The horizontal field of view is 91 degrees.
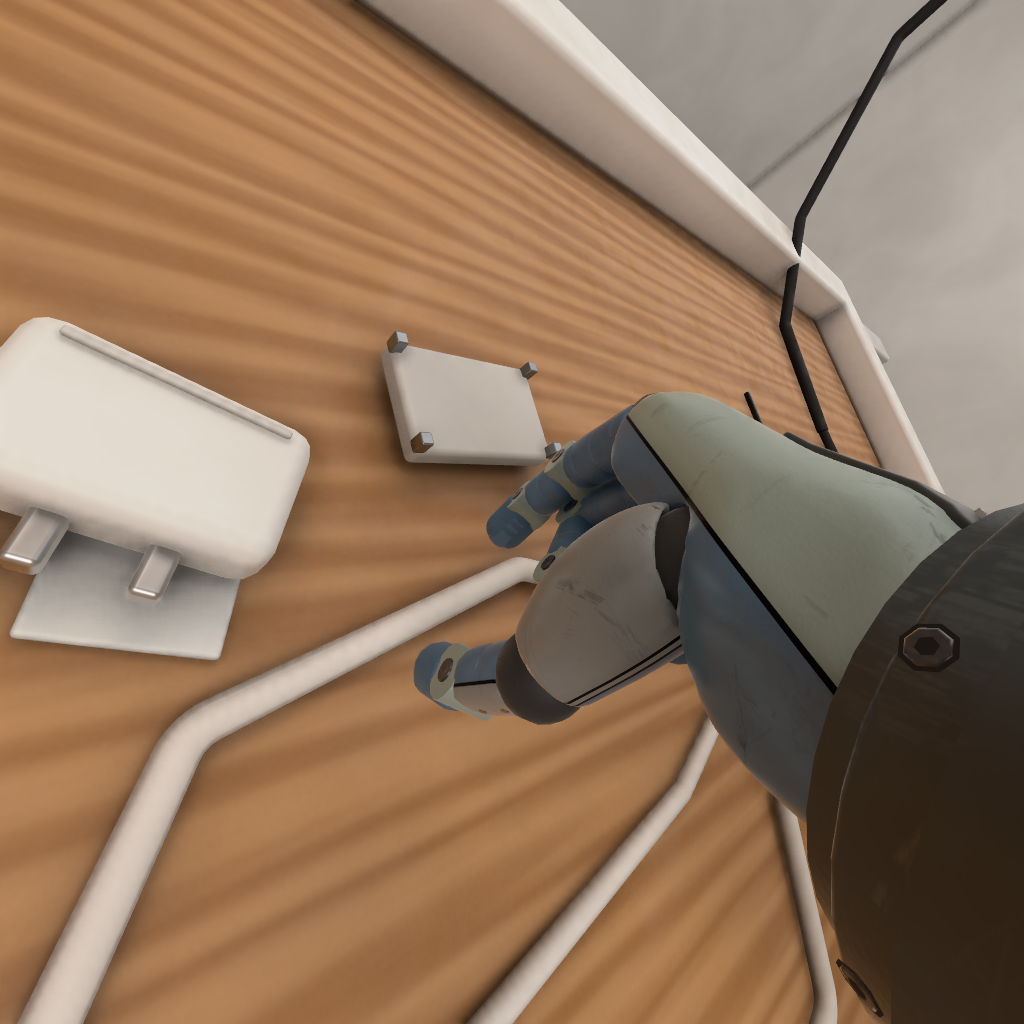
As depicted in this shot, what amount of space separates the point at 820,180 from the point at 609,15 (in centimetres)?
110.8

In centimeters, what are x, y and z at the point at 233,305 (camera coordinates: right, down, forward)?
(-11.0, -8.1, 19.8)

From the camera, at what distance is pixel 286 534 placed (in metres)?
0.180

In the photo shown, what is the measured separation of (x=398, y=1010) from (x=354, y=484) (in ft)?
0.570

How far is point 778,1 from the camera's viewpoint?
1.470 m

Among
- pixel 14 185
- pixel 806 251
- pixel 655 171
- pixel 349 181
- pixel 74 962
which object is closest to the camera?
pixel 74 962

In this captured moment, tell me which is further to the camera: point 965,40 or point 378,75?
point 965,40

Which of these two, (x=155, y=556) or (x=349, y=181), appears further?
(x=349, y=181)

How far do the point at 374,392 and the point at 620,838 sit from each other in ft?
0.766

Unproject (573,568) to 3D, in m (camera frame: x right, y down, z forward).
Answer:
(0.010, 0.009, 0.083)

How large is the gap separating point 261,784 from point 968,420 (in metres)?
2.262

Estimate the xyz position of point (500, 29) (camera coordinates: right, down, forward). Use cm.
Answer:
(-0.8, -34.7, 35.9)

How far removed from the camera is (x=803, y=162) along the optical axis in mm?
2009

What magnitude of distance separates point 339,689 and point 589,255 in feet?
1.299

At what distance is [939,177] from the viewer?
5.623 feet

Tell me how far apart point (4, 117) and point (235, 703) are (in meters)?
0.209

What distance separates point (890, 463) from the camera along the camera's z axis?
89.4cm

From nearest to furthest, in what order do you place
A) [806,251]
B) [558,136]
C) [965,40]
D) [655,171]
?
[558,136] < [655,171] < [806,251] < [965,40]

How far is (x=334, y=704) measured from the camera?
0.171 meters

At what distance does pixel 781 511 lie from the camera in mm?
62

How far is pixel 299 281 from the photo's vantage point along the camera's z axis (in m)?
0.222

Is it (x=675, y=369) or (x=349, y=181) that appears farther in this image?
(x=675, y=369)

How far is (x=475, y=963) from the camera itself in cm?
17.1
